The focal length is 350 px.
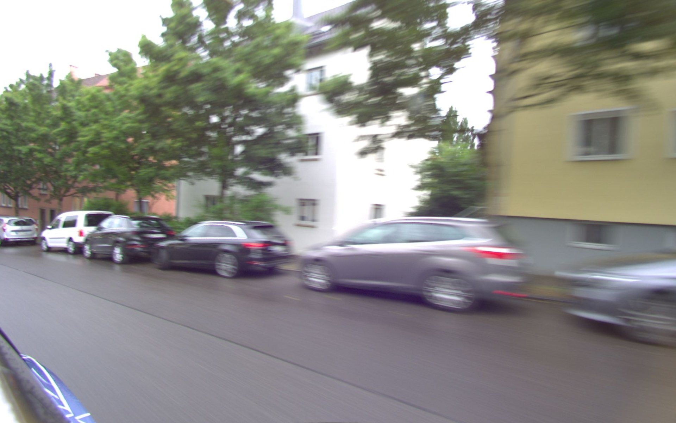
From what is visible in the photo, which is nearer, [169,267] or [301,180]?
[169,267]

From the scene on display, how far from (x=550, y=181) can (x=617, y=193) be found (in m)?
1.49

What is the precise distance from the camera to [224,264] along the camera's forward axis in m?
8.94

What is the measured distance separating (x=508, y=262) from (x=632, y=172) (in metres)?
6.03

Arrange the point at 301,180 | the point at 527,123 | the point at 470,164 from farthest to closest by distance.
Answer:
the point at 301,180 > the point at 470,164 > the point at 527,123

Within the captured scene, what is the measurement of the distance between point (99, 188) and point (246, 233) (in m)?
18.7

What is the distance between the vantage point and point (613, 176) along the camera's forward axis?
345 inches

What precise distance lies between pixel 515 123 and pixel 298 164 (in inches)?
349

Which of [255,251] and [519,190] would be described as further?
[519,190]

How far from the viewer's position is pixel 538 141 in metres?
9.89

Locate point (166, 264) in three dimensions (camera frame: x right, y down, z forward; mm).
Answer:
(-4785, 1520, 10131)

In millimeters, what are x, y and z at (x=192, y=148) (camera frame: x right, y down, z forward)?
(-5520, -2343, 13797)

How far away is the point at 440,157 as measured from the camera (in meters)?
14.6

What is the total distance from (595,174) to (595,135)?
3.05 meters

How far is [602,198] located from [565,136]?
182cm

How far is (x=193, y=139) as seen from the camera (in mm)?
14531

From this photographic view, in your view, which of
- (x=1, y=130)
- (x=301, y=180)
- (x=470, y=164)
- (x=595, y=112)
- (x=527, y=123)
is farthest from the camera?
(x=1, y=130)

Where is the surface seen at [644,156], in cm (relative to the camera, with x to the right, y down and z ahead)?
(745, -124, 840)

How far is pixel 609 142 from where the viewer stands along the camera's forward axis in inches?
431

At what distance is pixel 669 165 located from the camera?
8.10 meters

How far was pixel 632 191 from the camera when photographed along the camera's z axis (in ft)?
28.0

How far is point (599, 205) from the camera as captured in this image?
8.93 meters
